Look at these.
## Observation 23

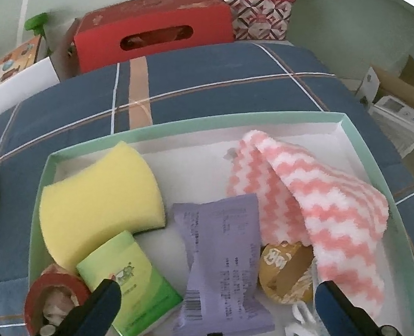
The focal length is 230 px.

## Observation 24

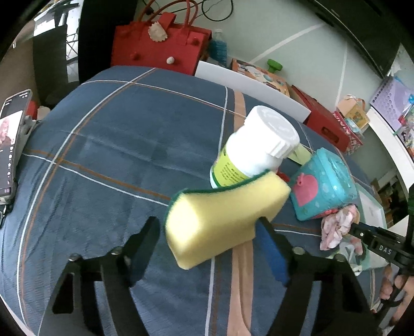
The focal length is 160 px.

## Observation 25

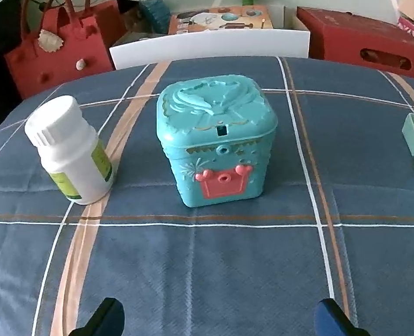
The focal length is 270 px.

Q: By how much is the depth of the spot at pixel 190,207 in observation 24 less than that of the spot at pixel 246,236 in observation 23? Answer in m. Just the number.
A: 0.057
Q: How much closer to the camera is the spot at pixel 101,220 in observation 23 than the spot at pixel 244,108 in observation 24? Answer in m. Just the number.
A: 0.173
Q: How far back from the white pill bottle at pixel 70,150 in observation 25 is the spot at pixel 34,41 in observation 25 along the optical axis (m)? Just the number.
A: 0.293
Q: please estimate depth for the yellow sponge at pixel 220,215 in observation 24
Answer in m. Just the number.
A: 0.089
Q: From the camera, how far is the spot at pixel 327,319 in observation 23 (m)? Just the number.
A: 0.074
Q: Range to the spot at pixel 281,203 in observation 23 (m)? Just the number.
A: 0.167
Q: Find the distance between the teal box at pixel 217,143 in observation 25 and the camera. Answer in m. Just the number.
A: 0.174
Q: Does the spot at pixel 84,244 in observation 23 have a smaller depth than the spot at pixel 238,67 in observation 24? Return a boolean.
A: True
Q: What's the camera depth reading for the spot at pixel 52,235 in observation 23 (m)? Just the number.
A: 0.138
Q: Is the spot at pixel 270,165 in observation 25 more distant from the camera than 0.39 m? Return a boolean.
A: False
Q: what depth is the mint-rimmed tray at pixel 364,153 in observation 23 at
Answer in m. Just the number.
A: 0.184
